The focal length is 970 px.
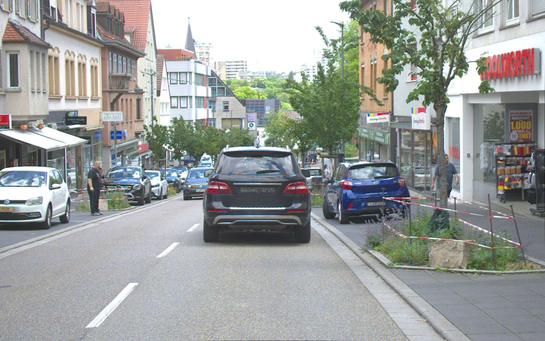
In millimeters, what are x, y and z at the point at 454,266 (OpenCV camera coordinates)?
(2363, 1277, 12515)

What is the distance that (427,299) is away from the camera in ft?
33.8

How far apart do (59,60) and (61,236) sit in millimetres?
25331

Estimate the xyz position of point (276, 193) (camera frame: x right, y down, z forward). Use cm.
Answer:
(9, 43, 1637)

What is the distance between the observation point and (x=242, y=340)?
26.4 feet

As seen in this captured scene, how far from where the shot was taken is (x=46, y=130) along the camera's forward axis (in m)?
37.9

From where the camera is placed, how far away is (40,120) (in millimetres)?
39366

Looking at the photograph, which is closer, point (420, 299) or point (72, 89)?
point (420, 299)

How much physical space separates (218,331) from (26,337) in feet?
5.44

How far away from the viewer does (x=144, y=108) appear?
248ft

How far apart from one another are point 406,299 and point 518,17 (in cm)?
1543

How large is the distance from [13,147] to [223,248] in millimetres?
21491

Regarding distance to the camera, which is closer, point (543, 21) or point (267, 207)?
point (267, 207)

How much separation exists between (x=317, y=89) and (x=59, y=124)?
13059mm

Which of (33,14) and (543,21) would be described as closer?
(543,21)

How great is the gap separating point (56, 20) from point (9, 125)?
10.8 m

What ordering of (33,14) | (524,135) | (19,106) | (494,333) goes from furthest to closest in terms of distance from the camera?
(33,14)
(19,106)
(524,135)
(494,333)

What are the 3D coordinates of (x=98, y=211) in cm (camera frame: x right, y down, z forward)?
(-530, 137, 2996)

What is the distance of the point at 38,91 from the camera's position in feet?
118

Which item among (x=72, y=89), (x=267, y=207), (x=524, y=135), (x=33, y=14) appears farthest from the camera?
(x=72, y=89)

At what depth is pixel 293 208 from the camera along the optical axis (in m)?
16.4

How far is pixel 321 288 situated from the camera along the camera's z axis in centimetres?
1127

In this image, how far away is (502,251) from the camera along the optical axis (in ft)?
40.5
